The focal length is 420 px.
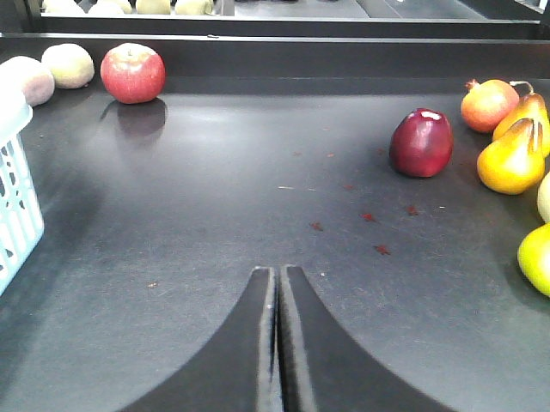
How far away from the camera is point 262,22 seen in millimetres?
880

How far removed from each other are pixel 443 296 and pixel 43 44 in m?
0.777

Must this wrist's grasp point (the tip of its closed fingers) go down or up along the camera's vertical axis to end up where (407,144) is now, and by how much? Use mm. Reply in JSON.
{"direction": "up", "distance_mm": 90}

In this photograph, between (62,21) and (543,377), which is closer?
(543,377)

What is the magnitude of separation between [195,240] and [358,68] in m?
0.539

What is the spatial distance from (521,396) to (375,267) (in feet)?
0.521

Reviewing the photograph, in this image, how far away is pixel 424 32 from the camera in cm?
90.6

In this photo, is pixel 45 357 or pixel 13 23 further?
pixel 13 23

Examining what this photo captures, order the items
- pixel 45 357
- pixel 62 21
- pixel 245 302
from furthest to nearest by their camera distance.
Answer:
pixel 62 21, pixel 45 357, pixel 245 302

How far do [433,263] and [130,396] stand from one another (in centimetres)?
30.9

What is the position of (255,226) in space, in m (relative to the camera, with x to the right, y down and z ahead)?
(-0.021, 0.038, 0.481)

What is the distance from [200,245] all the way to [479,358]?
0.918ft

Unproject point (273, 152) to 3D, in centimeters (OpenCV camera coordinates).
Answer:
(0.0, -5.8, 61.4)

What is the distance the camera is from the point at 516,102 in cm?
63.0

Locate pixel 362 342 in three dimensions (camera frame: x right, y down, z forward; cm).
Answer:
(7.5, 12.9, 36.4)

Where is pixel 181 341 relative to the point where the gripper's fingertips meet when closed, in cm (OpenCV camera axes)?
(-7.7, 9.5, 23.8)

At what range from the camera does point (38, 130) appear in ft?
2.113

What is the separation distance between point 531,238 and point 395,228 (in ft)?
0.430

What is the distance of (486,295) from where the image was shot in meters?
0.411

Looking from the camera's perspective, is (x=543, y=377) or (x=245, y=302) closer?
(x=245, y=302)

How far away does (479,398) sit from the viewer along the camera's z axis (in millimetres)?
329

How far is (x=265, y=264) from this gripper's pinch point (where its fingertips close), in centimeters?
31.5

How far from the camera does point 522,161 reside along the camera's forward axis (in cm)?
50.4

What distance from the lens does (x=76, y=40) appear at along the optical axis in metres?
0.773

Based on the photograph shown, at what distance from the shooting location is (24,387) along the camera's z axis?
12.62 inches

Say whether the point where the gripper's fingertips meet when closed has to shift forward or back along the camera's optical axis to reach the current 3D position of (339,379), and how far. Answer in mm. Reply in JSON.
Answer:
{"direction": "back", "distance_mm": 54}

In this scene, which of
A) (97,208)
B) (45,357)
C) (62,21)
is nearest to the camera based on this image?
(45,357)
